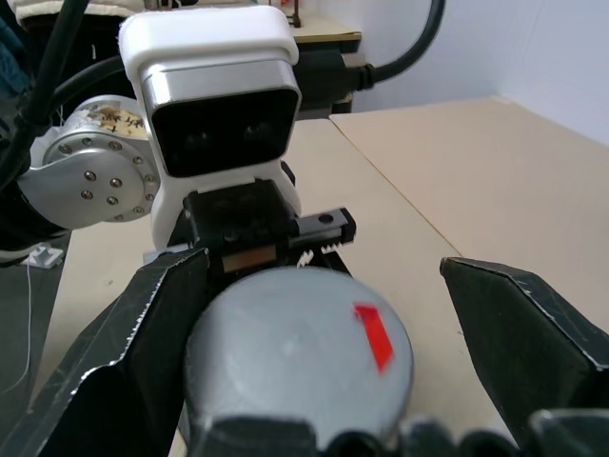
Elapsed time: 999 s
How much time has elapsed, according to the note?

999 seconds

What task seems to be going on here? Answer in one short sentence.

Robot grippers seem to be handling a round grey object at a table.

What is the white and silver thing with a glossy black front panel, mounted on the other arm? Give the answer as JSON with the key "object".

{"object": "camera"}

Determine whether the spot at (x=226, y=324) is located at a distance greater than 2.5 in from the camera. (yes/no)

Yes

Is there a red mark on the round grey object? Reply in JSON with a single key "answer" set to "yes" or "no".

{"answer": "yes"}

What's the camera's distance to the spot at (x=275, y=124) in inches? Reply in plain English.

The z-distance from the camera to the spot at (x=275, y=124) is 4.5 in.

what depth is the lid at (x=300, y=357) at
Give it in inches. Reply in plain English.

The range from the camera to the lid at (x=300, y=357) is 2.9 in.

